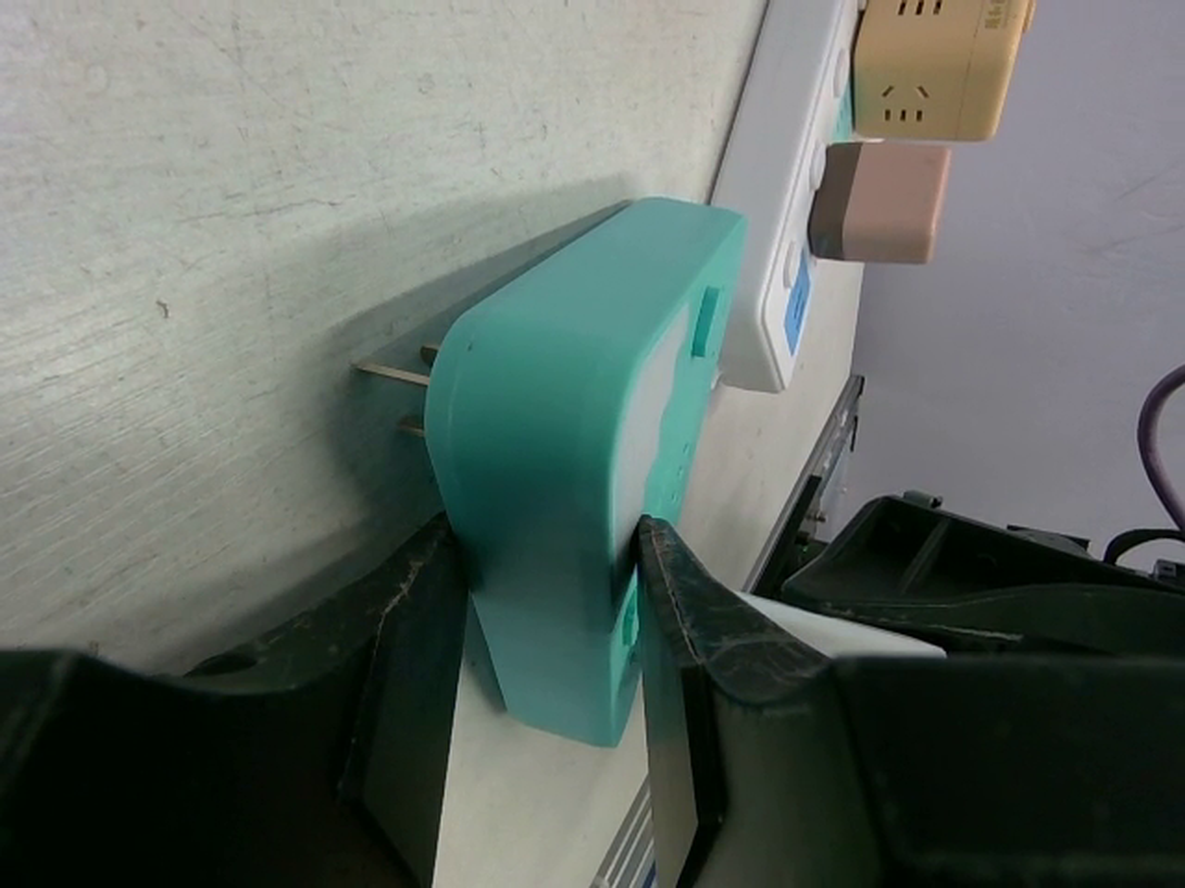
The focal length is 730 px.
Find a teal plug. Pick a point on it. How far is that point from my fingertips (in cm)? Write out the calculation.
Where the fingertips would meet: at (552, 532), depth ≈ 14.9 cm
Teal plug: at (569, 389), depth ≈ 10.7 cm
Ahead = object depth - fingertip depth = 10.7 - 14.9 = -4.2 cm
Right of the fingertips ≈ 0.4 cm
Down from the fingertips ≈ -2.6 cm
Straight-line distance = √(ahead² + right² + down²) = √((-4.2)² + 0.4² + (-2.6)²) = 5.0 cm
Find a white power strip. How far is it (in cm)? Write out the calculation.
Position in the image: (797, 100)
Opposite edges: (718, 175), (812, 197)
Span in the image = √((812 - 718)² + (197 - 175)²) = 97 px
True span ≈ 3.8 cm
Depth = focal length · true span / span in the image = 730 · 3.8 / 97 = 28.6 cm
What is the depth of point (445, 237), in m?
0.142
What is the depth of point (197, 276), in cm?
9.8
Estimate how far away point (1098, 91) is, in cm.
56.3
